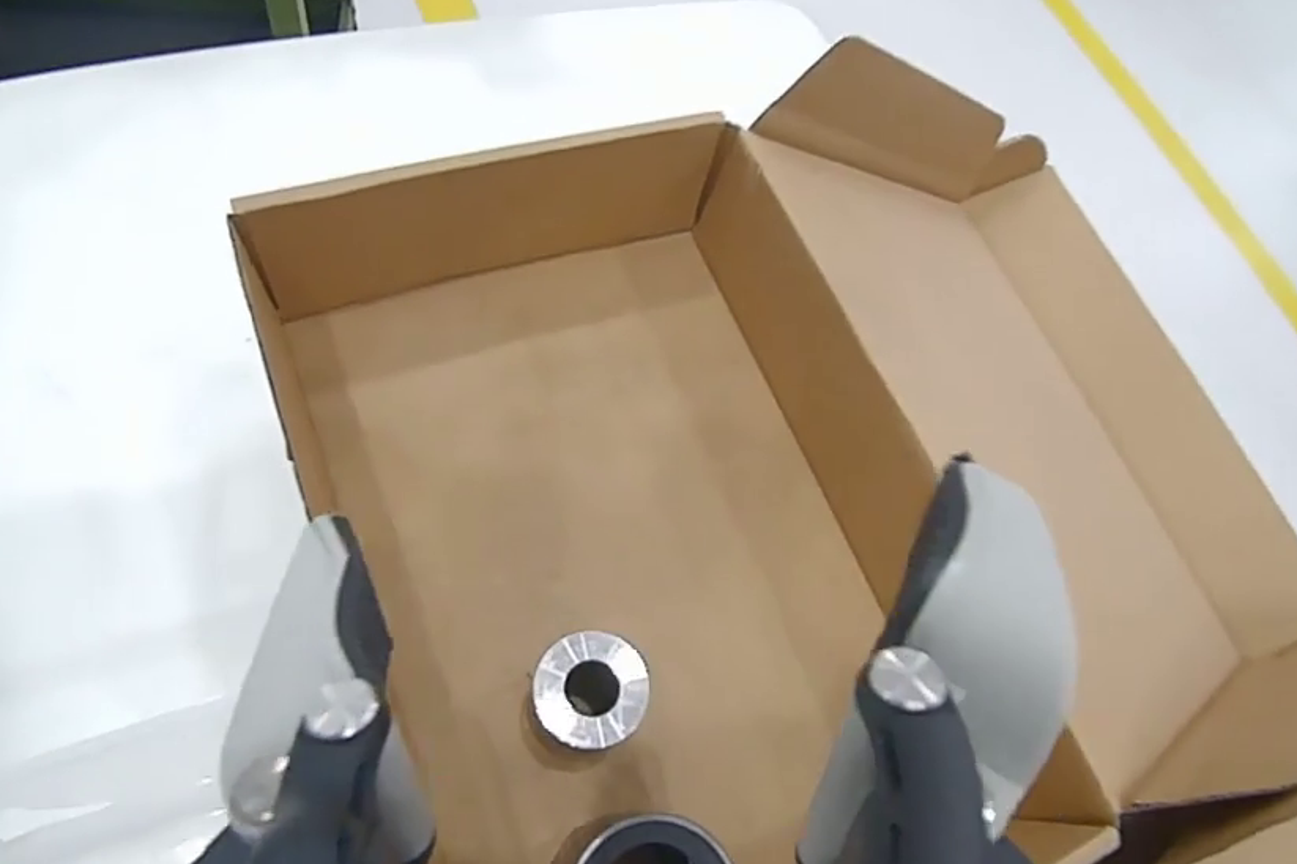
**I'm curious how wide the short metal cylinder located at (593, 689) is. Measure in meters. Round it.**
0.04 metres.

